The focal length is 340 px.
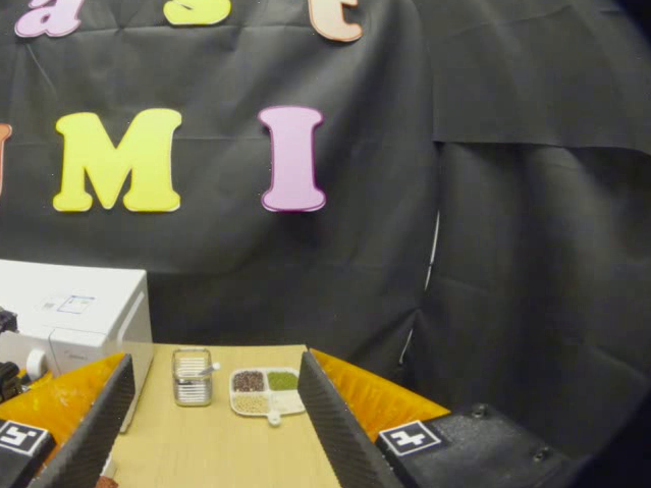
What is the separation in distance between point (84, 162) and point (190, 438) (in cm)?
81.1

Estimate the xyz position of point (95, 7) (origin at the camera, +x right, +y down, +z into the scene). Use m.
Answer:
(-0.570, -0.804, 0.519)

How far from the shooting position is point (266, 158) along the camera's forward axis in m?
0.802

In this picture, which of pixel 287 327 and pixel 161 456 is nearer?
pixel 161 456

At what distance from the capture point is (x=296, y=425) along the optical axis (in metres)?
0.542

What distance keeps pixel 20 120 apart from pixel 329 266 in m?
1.009

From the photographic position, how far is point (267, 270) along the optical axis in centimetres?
86.6

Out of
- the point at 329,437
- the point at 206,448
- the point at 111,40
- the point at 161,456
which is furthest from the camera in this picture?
the point at 111,40

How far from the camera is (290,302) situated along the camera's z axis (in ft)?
2.971

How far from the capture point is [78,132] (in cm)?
64.0

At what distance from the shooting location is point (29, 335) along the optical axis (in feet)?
0.937

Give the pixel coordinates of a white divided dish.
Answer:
(266, 391)

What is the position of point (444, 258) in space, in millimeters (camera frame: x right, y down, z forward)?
(365, 49, 930)

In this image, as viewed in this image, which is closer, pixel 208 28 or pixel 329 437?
pixel 329 437

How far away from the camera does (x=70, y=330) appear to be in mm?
331

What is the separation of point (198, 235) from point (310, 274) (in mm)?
327

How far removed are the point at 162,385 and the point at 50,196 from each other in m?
0.652

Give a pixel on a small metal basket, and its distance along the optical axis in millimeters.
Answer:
(191, 376), 553 millimeters

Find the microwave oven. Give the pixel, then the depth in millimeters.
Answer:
(60, 315), 356 millimeters

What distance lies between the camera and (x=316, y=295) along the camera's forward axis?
3.023ft
